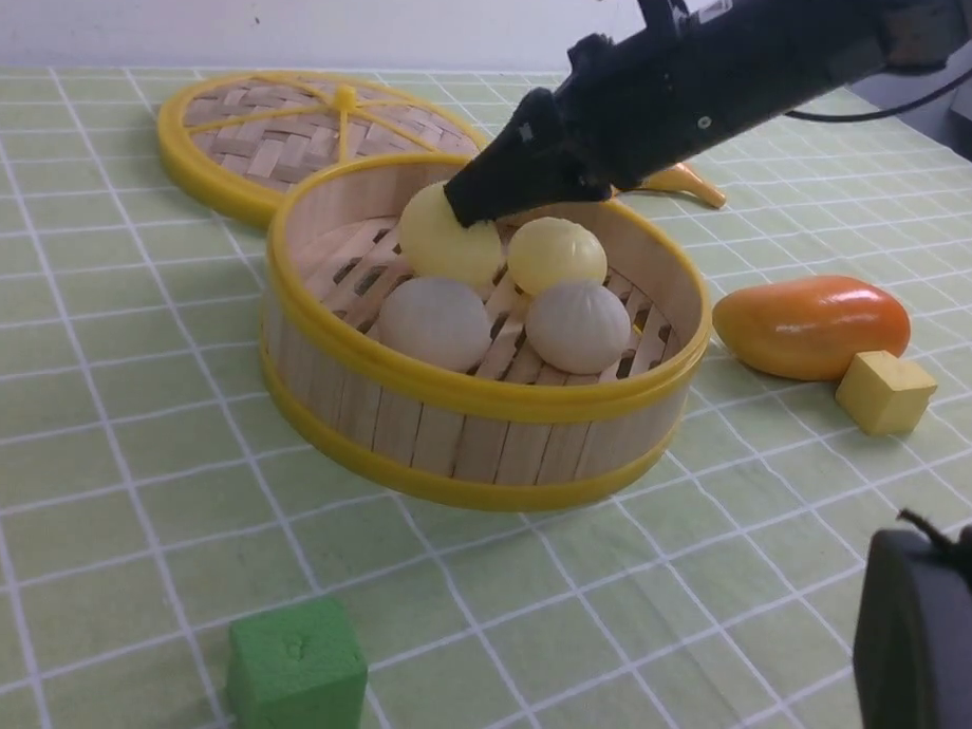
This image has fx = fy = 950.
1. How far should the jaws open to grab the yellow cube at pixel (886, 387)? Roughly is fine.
It measures about 5 centimeters.
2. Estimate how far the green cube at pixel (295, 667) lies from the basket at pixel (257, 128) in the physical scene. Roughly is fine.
Around 39 centimeters, point to point.
